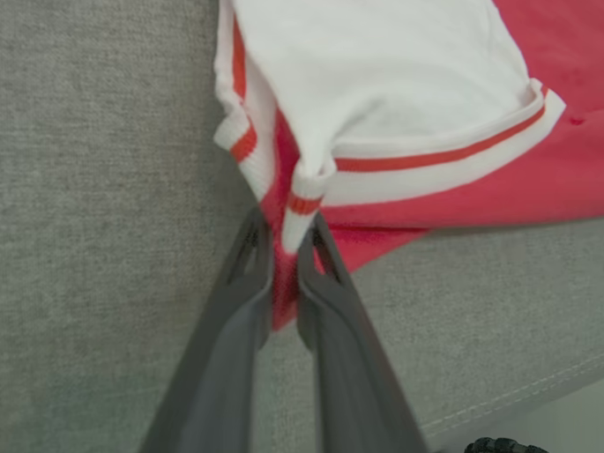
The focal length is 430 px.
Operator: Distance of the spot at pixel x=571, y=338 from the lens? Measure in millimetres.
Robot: 208 millimetres
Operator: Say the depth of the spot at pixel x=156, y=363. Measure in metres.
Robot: 0.115 metres
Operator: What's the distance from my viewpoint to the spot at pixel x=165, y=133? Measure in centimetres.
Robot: 12.1 centimetres
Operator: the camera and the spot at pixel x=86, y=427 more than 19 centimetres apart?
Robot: nope
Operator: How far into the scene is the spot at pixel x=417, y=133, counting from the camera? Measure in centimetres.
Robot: 14.1 centimetres
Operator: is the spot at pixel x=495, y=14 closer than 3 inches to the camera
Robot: nope
